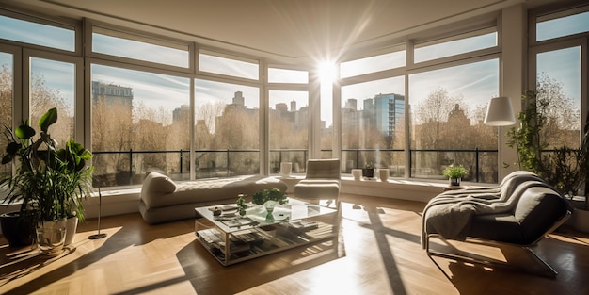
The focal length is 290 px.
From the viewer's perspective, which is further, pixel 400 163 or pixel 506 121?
pixel 400 163

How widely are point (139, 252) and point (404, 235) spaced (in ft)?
9.02

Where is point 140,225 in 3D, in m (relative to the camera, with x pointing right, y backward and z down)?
(-1.95, -3.71, 0.99)

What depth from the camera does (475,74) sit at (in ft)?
16.0

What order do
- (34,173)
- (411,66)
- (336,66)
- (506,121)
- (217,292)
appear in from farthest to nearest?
(336,66) > (411,66) > (506,121) > (34,173) > (217,292)

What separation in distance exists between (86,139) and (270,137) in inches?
133

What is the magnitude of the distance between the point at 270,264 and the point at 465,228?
5.38ft

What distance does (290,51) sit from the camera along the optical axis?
5.88 meters

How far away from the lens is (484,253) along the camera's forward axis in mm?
2721

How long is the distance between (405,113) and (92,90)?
17.8 feet

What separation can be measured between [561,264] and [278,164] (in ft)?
16.3

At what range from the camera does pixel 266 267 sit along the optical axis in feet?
7.97

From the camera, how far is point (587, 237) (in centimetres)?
320

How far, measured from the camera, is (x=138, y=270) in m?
2.36

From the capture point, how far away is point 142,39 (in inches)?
198

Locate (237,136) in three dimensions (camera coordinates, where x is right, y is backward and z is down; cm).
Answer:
(-120, -617, -24)

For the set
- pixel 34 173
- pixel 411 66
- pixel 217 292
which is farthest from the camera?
pixel 411 66

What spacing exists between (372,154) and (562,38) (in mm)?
3392

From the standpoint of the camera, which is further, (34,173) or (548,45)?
(548,45)

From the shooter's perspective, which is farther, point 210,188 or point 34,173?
point 210,188

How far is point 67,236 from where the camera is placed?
115 inches

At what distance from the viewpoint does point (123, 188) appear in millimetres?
4797

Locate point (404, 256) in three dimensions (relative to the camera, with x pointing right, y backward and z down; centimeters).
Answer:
(99, -263, 98)
